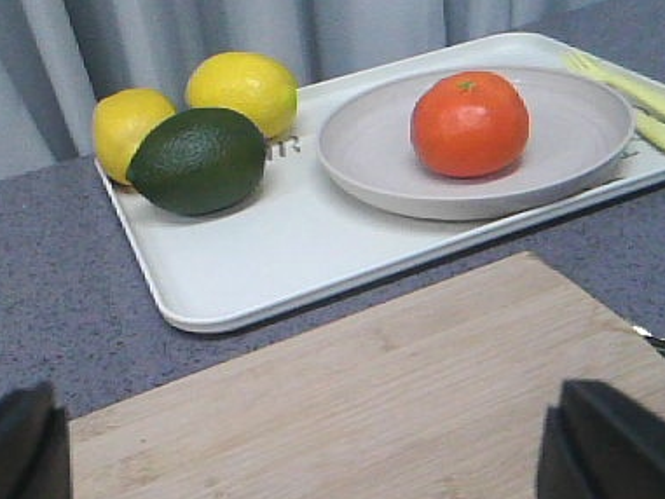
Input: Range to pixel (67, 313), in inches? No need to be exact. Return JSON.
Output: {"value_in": 18}
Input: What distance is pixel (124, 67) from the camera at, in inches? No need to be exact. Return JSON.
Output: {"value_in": 25}
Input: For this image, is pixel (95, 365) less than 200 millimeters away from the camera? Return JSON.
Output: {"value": false}
